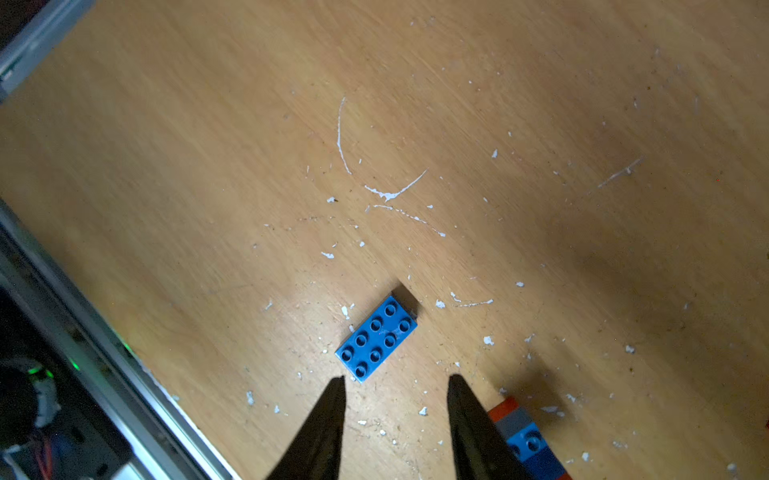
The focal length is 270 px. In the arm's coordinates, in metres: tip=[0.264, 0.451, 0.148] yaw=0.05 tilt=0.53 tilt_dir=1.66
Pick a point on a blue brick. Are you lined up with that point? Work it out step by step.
Blue brick: at (383, 332)
Spot straight below the gripper: (394, 316)
Error right in the image ≈ -0.010 m
Error up in the image ≈ -0.012 m
Image right, in the arm's axes = (cos(yaw), sin(yaw)) = (cos(0.05), sin(0.05)) = (0.999, 0.050)
Image up, in the arm's axes = (-sin(yaw), cos(yaw)) = (-0.050, 0.999)
Move = error right * image right + error up * image up = -0.010 * (0.999, 0.050) + (-0.012) * (-0.050, 0.999) = (-0.009, -0.012) m
Target = tip + move = (0.264, 0.451) + (-0.009, -0.012) = (0.255, 0.439) m
Distance to move = sqrt((-0.009)^2 + (-0.012)^2) = 0.015 m
Lined up (within 0.02 m)? 0.015 < 0.02, so yes
